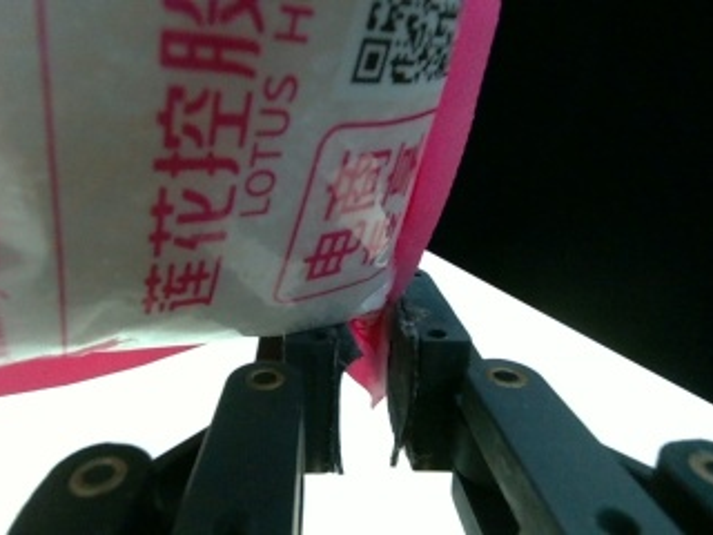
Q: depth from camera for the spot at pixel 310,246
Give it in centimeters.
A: approx. 6.9 cm
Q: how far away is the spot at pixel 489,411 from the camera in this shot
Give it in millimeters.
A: approx. 64 mm
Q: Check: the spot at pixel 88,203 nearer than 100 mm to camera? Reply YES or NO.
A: YES
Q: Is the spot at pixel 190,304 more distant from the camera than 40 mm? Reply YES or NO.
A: YES
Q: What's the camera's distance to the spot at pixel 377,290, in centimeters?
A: approx. 8.3 cm
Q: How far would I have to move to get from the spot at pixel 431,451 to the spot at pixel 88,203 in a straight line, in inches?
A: approx. 2.5 in
